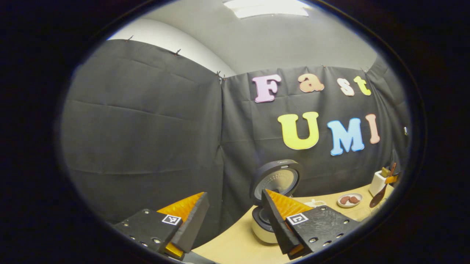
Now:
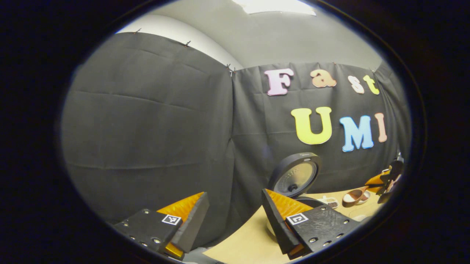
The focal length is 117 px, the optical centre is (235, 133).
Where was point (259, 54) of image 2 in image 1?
[251, 59]
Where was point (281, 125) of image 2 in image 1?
[268, 132]
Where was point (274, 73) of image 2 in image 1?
[262, 80]
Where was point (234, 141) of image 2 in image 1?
[223, 148]
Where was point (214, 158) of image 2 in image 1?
[204, 165]
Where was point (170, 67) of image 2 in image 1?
[161, 77]
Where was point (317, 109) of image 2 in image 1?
[304, 114]
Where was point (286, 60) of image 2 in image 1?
[275, 65]
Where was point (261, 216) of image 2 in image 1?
[248, 219]
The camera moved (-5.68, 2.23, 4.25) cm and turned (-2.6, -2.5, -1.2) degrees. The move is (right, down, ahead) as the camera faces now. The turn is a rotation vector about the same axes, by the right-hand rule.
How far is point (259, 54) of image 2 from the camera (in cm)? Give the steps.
Match in image 1: (251, 59)
Lens distortion: too large to triangulate
Depth ≈ 235.1 cm
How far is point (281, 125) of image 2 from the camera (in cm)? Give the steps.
Match in image 1: (268, 132)
Lens distortion: small
With the camera's turn undone = (268, 132) rotated by (2.6, 2.5, 1.2) degrees = (274, 127)
Parallax in x = 274 - 281 = -7 px, too small to triangulate
Depth ≈ 89.7 cm
